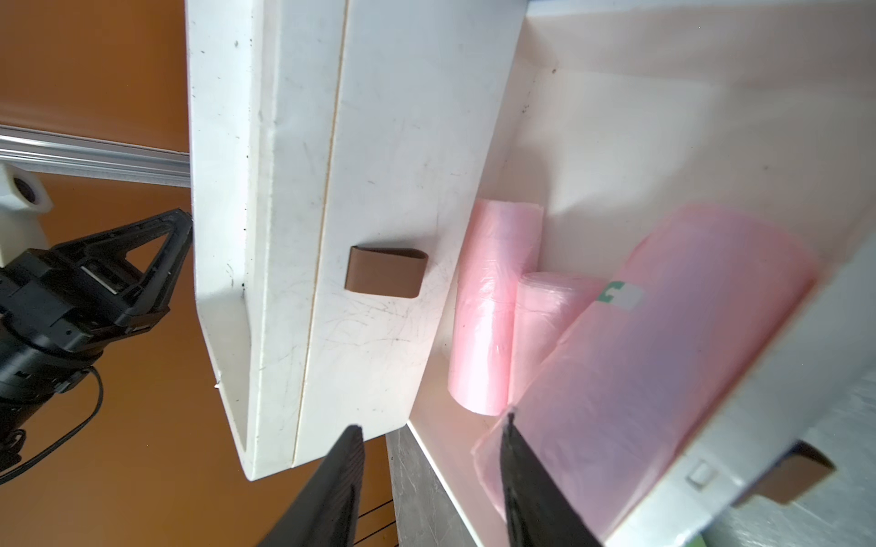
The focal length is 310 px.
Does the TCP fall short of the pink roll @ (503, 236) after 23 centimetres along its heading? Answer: No
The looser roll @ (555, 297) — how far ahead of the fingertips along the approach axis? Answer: 0.068 metres
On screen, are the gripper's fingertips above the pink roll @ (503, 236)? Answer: No
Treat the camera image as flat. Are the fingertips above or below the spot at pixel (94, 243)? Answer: Below
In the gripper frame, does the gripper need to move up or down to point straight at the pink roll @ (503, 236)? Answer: Up
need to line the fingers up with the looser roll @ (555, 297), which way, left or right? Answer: Right
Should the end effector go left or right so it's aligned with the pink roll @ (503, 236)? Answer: Right
